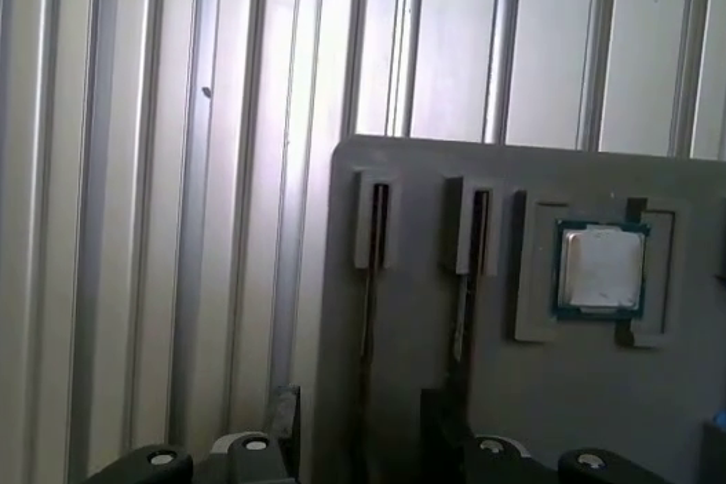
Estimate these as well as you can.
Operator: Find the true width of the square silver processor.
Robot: Roughly 3.2cm.
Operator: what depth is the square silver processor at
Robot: Roughly 20.4cm.
